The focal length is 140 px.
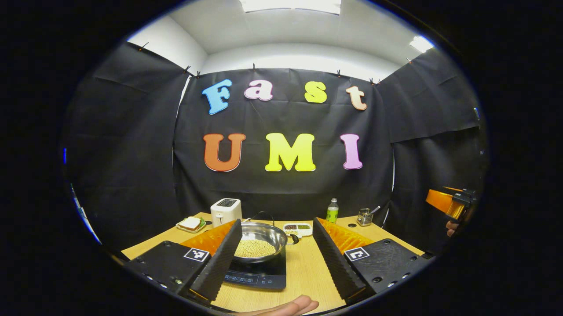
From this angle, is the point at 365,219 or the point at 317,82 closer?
the point at 365,219

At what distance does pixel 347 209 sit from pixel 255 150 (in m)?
0.816

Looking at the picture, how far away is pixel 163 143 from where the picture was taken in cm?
73.1

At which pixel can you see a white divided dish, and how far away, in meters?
(297, 228), 0.684 meters

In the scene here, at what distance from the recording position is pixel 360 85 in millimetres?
935

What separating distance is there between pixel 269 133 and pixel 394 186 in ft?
3.527

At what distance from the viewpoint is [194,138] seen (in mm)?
899

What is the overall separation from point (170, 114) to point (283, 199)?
112.0 centimetres

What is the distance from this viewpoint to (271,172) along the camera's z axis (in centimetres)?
93.6

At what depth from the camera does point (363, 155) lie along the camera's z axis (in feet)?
3.010

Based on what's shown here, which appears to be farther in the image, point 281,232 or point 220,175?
point 220,175

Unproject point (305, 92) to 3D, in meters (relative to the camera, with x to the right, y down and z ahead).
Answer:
(0.202, -0.603, 0.960)

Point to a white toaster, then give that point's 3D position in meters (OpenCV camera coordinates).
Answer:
(225,211), at (-0.255, 0.273, 0.588)

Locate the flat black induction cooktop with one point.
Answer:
(259, 274)

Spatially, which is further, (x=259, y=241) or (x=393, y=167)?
(x=393, y=167)

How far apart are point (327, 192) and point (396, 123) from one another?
2.764 feet

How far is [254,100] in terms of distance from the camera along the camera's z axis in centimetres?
96.1

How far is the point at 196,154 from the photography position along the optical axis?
892 millimetres

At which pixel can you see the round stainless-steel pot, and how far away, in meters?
[259, 237], 0.500 meters

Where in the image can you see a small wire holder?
[363,217]

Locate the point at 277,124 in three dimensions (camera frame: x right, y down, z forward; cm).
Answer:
(-1.5, -28.8, 95.5)

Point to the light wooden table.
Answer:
[308, 272]

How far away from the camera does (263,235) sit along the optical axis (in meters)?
0.505
